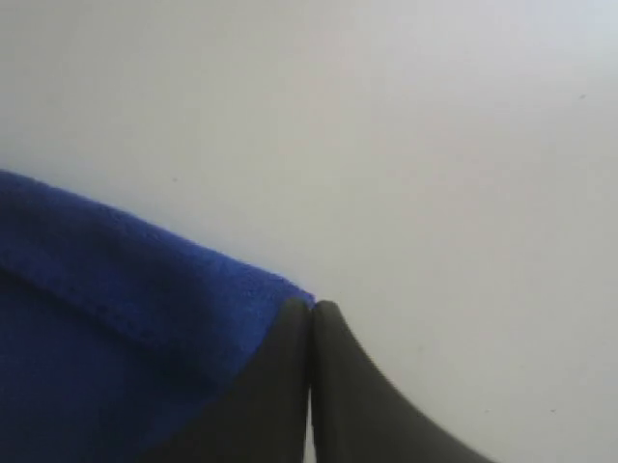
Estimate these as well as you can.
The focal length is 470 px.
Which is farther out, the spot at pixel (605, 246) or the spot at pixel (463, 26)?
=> spot at pixel (605, 246)
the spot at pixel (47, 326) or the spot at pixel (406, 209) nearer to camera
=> spot at pixel (47, 326)
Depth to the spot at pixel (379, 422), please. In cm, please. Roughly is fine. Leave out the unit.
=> 7
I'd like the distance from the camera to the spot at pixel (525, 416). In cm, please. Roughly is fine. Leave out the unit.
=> 20
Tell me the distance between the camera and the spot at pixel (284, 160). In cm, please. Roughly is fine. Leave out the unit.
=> 16
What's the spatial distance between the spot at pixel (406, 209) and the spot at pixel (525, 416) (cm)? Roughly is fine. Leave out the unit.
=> 10
